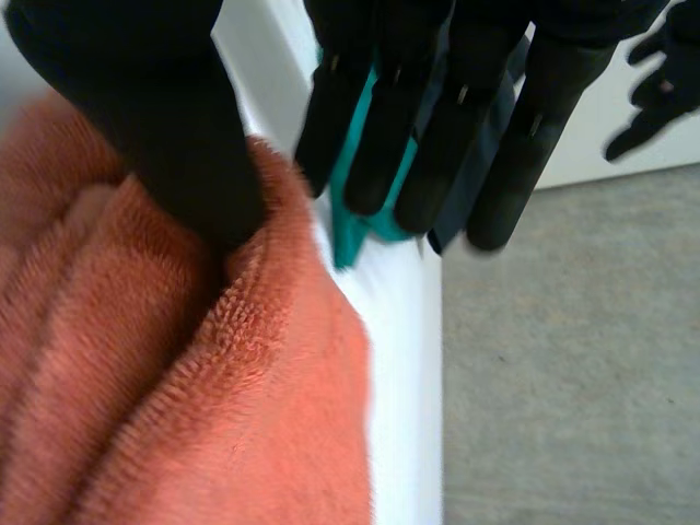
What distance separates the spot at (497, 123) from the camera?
21.5 in.

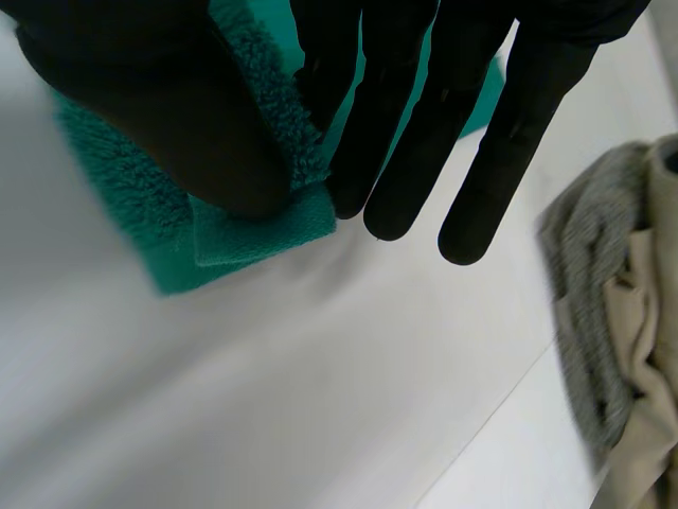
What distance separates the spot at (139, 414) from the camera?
5.9 in.

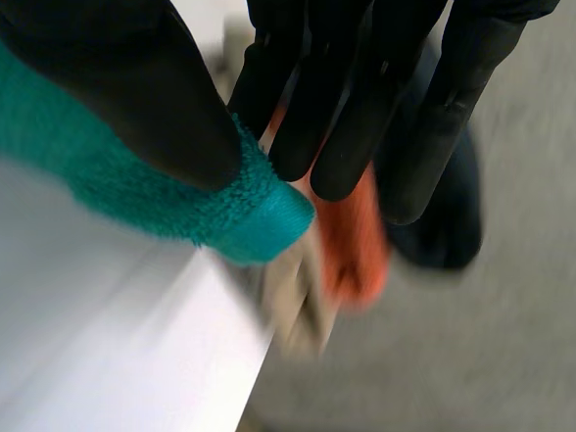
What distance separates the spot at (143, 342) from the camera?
8.7 in.

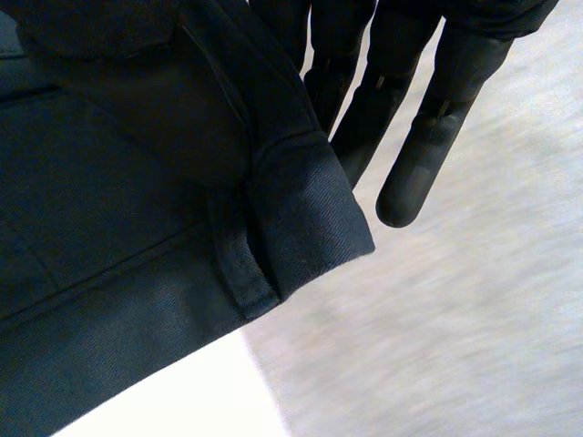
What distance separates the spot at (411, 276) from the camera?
22.0 in.

